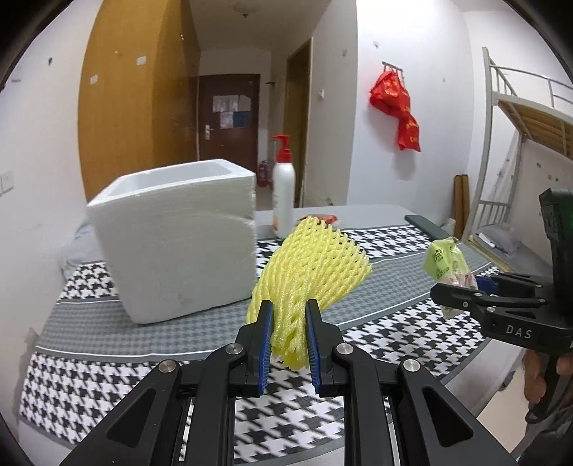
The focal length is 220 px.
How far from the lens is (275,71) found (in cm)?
258.2

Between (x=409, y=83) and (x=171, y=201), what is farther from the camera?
(x=409, y=83)

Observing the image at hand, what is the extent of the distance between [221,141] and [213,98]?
0.79 m

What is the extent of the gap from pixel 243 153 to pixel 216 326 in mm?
3787

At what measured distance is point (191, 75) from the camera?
197.3 cm

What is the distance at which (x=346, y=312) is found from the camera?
27.0cm

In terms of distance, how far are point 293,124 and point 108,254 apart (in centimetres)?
283.5

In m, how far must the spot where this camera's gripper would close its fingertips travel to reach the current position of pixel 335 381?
0.07

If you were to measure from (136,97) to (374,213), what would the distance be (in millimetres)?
1422

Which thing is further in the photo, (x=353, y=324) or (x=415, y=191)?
(x=415, y=191)

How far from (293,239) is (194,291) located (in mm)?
148

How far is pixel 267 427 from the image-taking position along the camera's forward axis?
0.468 ft

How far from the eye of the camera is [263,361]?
0.07 metres

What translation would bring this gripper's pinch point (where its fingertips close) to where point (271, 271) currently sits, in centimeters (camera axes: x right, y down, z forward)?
(-1.0, -2.0, 1.1)

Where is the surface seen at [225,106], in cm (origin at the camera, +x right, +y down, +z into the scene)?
(-105.0, -238.1, 300.6)

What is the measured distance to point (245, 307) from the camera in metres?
0.27

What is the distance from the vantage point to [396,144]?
1366 millimetres

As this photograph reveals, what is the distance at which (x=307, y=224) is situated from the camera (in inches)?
6.77

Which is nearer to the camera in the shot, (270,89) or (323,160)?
(323,160)

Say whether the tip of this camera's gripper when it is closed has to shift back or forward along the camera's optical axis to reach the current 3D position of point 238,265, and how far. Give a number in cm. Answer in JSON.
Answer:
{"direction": "forward", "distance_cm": 12.3}

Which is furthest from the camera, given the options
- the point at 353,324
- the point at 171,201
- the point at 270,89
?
the point at 270,89

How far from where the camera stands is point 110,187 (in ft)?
0.65

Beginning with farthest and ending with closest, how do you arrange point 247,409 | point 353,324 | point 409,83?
1. point 409,83
2. point 353,324
3. point 247,409

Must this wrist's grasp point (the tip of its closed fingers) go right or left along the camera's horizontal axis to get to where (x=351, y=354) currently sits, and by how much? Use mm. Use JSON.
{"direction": "right", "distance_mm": 24}

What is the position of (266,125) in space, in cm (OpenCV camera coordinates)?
(-36.6, -214.8, 338.2)

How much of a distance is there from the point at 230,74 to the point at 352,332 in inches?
159.22

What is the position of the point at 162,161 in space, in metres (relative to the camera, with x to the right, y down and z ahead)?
(-0.880, -0.615, 1.269)
